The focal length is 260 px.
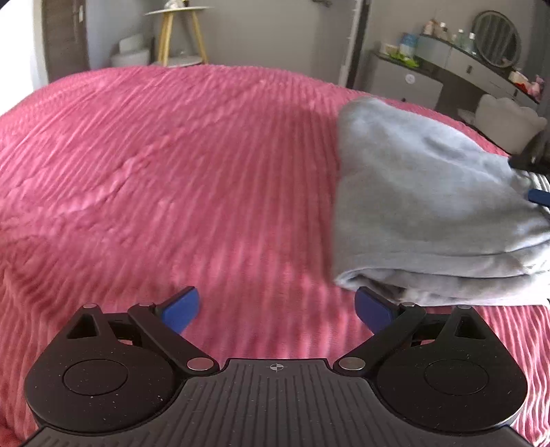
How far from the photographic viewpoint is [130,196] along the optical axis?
0.244m

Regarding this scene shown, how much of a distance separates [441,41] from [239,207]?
1565mm

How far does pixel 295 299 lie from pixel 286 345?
3.6 centimetres

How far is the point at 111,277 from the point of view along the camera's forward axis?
0.176m

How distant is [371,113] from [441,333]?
281 millimetres

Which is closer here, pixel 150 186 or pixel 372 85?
pixel 150 186

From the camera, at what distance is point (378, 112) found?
10.85 inches

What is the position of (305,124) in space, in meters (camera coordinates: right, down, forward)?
(0.041, -0.154, 0.352)

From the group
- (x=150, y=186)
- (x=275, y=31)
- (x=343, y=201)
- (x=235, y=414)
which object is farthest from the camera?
(x=275, y=31)

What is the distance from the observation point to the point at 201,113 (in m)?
0.365

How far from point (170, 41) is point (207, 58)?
413 mm

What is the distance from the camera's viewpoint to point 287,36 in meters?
1.463

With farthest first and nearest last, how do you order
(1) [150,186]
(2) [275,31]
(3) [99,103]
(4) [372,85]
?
(2) [275,31], (4) [372,85], (3) [99,103], (1) [150,186]

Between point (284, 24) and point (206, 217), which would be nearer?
point (206, 217)

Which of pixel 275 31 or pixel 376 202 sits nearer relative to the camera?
pixel 376 202

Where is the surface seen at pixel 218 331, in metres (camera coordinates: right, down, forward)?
(-0.040, 0.069, 0.163)

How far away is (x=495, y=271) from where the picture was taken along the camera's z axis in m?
0.166

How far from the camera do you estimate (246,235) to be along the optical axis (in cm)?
22.0

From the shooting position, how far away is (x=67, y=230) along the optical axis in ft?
0.661

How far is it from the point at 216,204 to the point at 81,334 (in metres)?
0.185

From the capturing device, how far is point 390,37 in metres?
1.215

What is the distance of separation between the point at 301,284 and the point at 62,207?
0.908 ft

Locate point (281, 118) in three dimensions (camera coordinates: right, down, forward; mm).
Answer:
(6, -167, 361)
